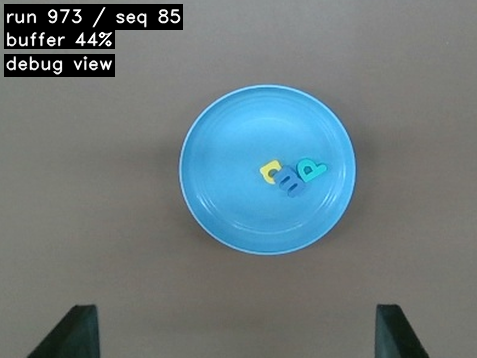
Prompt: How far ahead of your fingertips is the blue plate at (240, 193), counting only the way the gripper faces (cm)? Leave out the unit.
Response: 38.4

